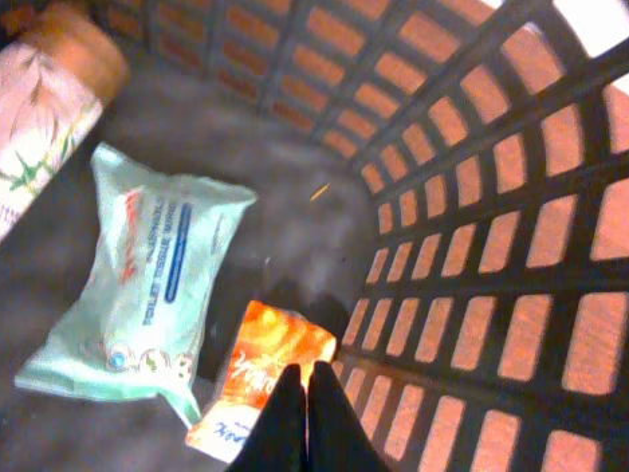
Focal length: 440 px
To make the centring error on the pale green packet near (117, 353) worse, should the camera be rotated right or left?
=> Right
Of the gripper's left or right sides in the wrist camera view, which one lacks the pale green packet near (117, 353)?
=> Right
